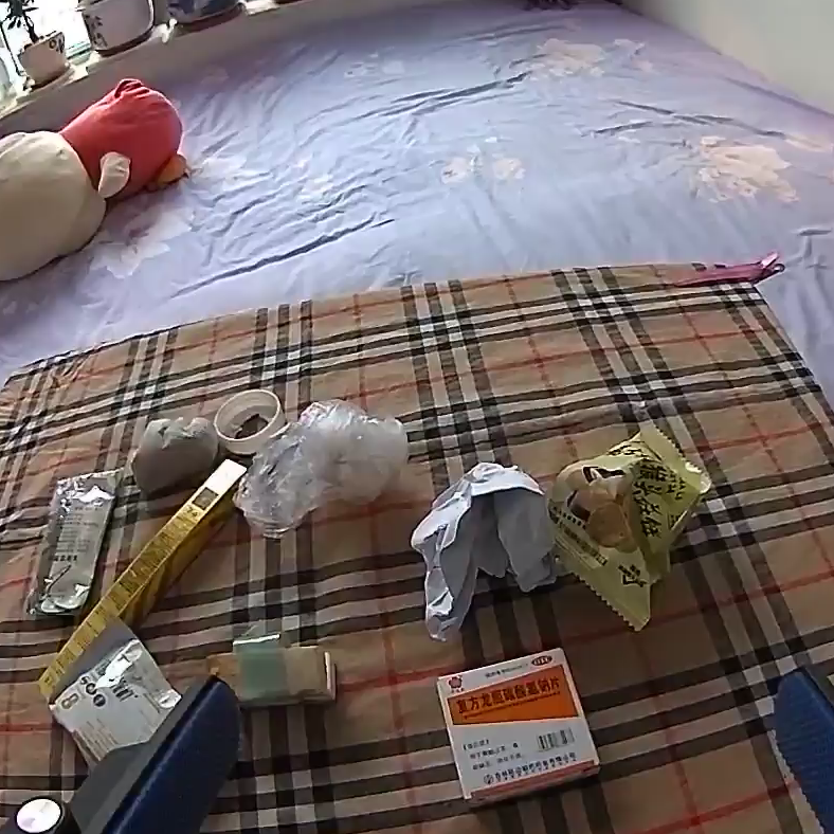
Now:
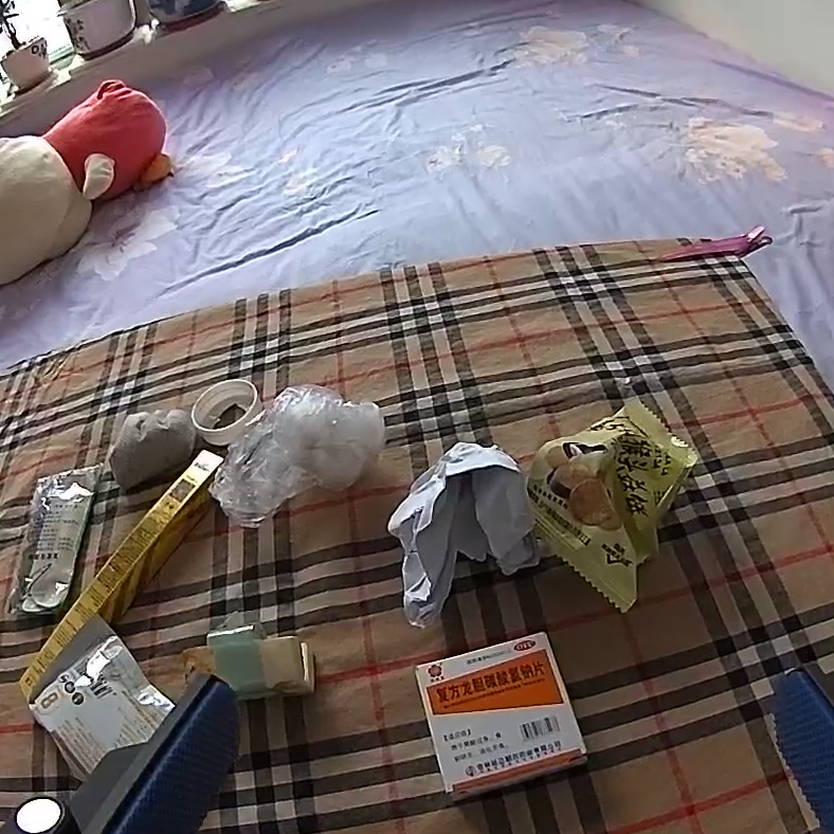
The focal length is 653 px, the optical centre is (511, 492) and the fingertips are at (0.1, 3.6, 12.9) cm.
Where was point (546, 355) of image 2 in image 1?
[564, 376]
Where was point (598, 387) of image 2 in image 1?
[614, 410]
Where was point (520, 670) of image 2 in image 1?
[537, 683]
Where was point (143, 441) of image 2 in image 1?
[166, 448]
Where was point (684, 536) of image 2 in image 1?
[695, 557]
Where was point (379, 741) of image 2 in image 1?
[398, 748]
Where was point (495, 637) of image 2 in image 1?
[512, 651]
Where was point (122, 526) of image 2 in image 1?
[143, 531]
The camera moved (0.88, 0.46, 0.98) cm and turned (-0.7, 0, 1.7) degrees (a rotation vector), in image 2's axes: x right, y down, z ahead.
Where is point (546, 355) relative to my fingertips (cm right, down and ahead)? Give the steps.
Same point in image 1: (564, 376)
Lens distortion: small
With the camera's turn undone = (564, 376) rotated by (0.7, 0, -1.7) degrees = (561, 366)
Shift in x = 561 - 546 = 15 px
Pixels from centre = 561 - 511 = 50 px
Depth = (focal length * move right - pixels from centre * move ahead) / shift = (653 * 0.88 - 50 * 0.98) / 15 = (574.64 - 49) / 15 = 525.64 / 15 = 35.0 cm
Right of the camera = (x - centre x) * depth / focal length = (546 - 511) * 35.0 / 653 = 1.9 cm
Down from the camera = (y - centre y) * depth / focal length = (355 - 492) * 35.0 / 653 = -7.3 cm
From the fingertips = (right, down, depth) - fingertips = (1.9, -7.3, 35.0) - (0.1, 3.6, 12.9) = (1.8, -10.9, 22.1) cm
Between the fingers? no
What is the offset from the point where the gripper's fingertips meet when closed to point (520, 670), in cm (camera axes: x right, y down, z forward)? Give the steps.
Same point in image 1: (537, 683)
Lens distortion: too large to triangulate
Depth: about 22.7 cm
Right of the camera = (x - centre x) * depth / focal length = (520 - 511) * 22.7 / 653 = 0.3 cm
Down from the camera = (y - centre y) * depth / focal length = (670 - 492) * 22.7 / 653 = 6.2 cm
From the fingertips = (right, down, depth) - fingertips = (0.3, 6.2, 22.7) - (0.1, 3.6, 12.9) = (0.2, 2.6, 9.8) cm
Between the fingers? no
